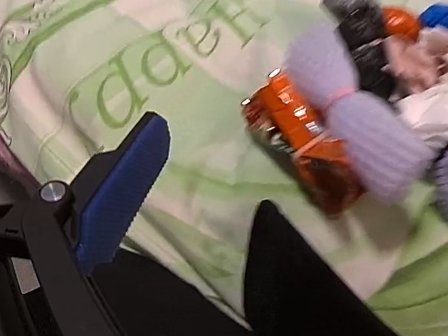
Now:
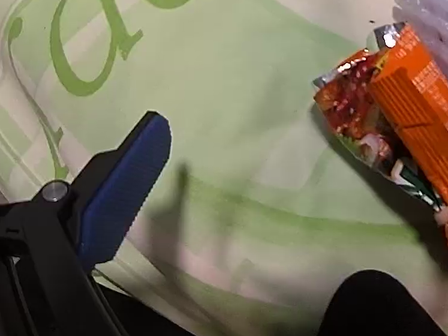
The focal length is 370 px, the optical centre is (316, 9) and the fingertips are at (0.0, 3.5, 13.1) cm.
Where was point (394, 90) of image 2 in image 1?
[269, 96]
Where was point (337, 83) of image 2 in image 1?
[250, 103]
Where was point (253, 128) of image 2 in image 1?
[208, 142]
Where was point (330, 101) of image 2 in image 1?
[247, 112]
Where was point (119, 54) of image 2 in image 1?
[136, 107]
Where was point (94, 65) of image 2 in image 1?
[122, 112]
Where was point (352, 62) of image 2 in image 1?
[257, 92]
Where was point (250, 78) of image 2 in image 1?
[207, 118]
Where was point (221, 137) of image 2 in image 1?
[191, 147]
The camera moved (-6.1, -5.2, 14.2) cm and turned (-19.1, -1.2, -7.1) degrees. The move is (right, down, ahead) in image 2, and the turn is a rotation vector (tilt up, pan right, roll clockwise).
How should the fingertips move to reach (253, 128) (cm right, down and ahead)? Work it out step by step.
Match in image 1: (208, 142)
Lens distortion: too large to triangulate
Depth ~ 14.7 cm
Right of the camera ~ -2.6 cm
Down from the camera ~ 5.0 cm
Offset = (right, down, depth) - fingertips = (-2.6, 5.0, 14.7) - (0.0, 3.5, 13.1) = (-2.6, 1.5, 1.6) cm
If I closed now, would that point be between the fingertips? no
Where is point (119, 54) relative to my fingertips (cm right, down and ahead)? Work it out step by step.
Match in image 1: (136, 107)
Lens distortion: too large to triangulate
Depth ~ 14.8 cm
Right of the camera ~ -8.9 cm
Down from the camera ~ 2.0 cm
Offset = (right, down, depth) - fingertips = (-8.9, 2.0, 14.8) - (0.0, 3.5, 13.1) = (-8.9, -1.5, 1.7) cm
If I closed now, would that point be between the fingertips? no
